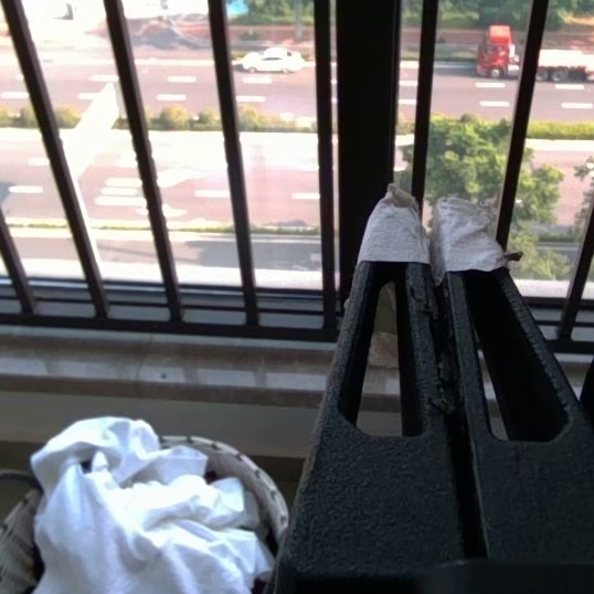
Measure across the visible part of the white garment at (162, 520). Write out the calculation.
True size ≈ 28.0 cm
Endpoints: (35, 519), (258, 522)
Apparent size = sqrt((258 - 35)^2 + (522 - 519)^2) = 223 px
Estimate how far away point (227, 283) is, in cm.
124.8
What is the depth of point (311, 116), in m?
1.018
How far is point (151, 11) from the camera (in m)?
0.909
